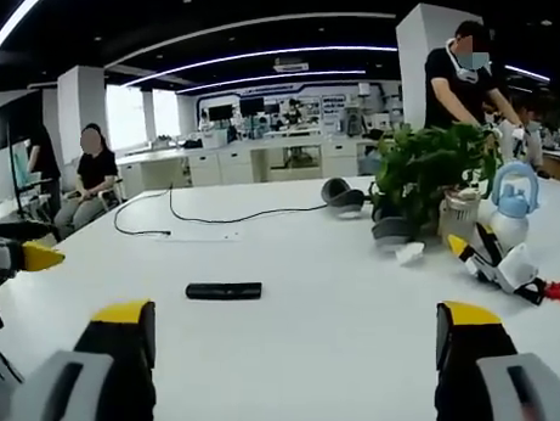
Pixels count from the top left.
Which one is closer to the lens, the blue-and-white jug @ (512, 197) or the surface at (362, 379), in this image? the surface at (362, 379)
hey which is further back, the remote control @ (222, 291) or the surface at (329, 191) the surface at (329, 191)
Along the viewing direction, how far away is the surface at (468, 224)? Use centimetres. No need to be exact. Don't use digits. forty-five centimetres
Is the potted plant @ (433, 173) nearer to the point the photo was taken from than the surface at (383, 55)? yes
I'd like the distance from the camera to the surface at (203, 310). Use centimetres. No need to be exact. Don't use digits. forty-two centimetres
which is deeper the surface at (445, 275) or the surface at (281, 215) the surface at (281, 215)
